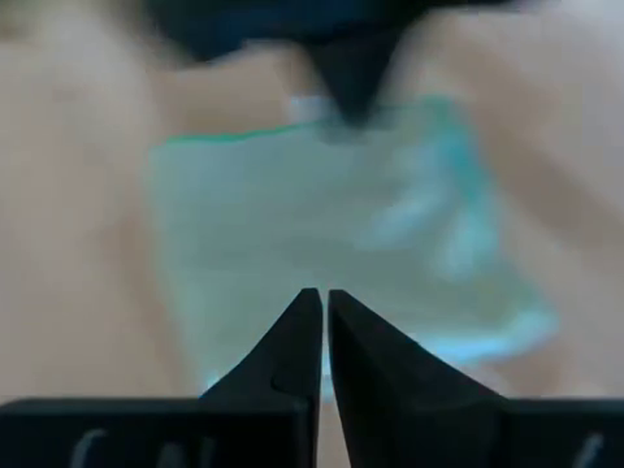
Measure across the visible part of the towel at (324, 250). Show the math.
Physical span ≈ 21.5 cm
Opposite edges: (165, 275), (495, 225)
Span in pixels = √((495 - 165)² + (275 - 225)²) = 334 px
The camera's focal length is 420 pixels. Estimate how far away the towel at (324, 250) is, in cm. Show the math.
Depth = focal length · physical span / span in pixels = 420 · 21.5 / 334 = 27.0 cm
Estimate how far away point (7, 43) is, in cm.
35.6
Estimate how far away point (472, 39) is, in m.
0.34
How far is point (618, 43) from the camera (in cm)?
33.5
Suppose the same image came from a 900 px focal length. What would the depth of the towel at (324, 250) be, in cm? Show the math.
Depth = focal length · physical span / span in pixels = 900 · 21.5 / 334 = 57.9 cm
